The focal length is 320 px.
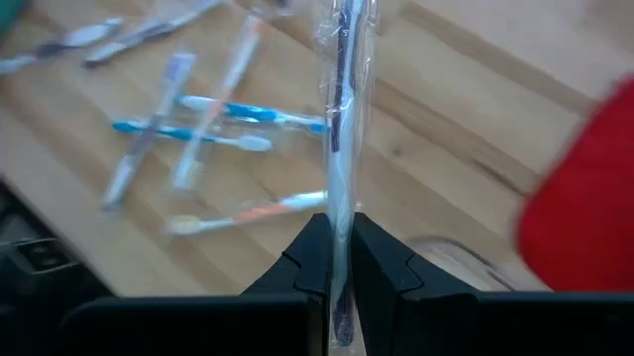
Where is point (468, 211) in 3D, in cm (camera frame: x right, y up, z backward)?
(12.7, -3.0, -26.6)

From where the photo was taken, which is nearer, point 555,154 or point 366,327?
point 366,327

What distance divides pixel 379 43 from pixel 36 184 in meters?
0.41

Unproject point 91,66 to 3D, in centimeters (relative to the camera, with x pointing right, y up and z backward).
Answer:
(-25.4, 12.3, -36.2)

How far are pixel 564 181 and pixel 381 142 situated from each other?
0.14m

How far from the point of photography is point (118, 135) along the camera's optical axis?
34.8 centimetres

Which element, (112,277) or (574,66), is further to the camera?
(112,277)

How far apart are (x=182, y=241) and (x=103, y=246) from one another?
0.10m

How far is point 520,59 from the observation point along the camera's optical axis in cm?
26.5

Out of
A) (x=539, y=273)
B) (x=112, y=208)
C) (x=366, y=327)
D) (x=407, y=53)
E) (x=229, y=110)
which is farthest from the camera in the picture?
(x=112, y=208)

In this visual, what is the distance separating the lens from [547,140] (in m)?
0.26

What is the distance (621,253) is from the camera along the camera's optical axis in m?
0.24

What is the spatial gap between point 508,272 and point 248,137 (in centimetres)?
25.1

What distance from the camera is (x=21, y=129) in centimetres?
37.9

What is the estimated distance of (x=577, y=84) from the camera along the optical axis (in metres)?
0.25

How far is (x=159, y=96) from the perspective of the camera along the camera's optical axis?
1.115 feet

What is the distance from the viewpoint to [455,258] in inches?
10.44

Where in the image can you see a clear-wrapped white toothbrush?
(340,148)
